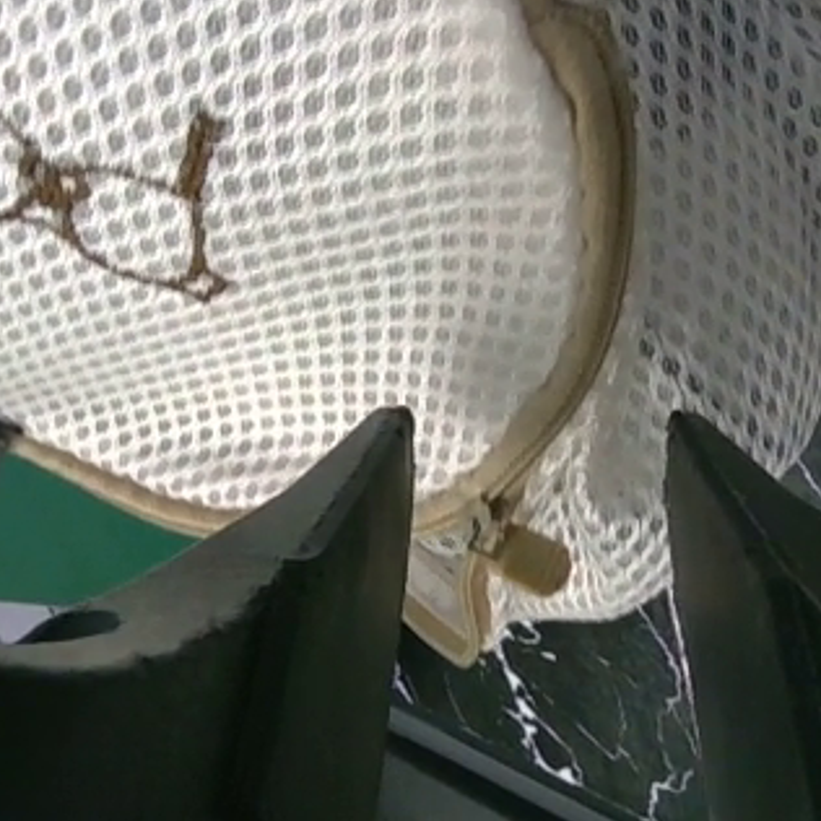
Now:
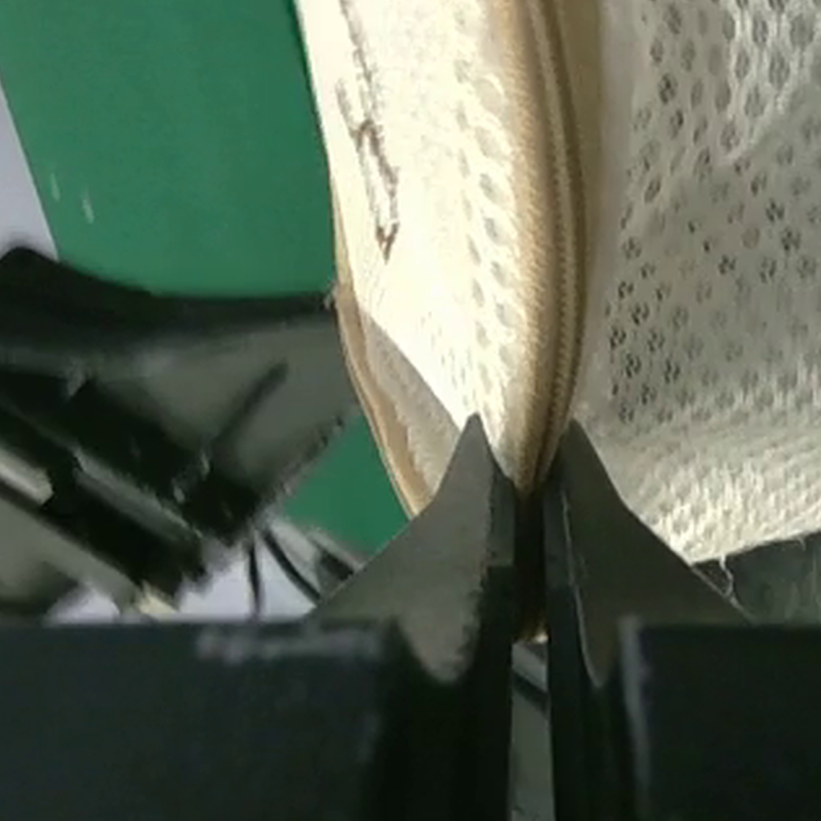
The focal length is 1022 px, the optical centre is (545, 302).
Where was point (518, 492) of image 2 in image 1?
on the gripper
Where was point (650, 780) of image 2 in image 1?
on the gripper
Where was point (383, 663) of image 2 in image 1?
on the gripper
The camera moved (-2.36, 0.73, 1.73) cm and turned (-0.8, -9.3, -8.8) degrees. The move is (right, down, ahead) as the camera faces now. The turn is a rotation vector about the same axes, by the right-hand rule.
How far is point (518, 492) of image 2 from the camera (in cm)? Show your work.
In image 1: it moves with the camera, so can't triangulate
Estimated depth: about 11.3 cm
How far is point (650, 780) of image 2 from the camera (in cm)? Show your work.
In image 1: it moves with the camera, so can't triangulate
Estimated depth: about 3.1 cm
